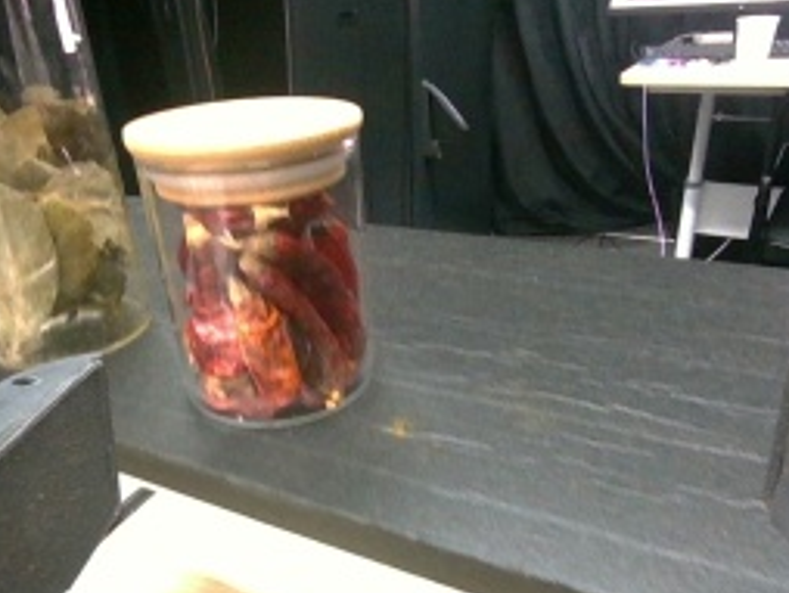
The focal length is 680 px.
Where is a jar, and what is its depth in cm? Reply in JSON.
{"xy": [250, 169], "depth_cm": 17.1}
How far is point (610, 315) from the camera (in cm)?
25.7
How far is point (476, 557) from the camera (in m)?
0.157
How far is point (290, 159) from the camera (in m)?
0.173
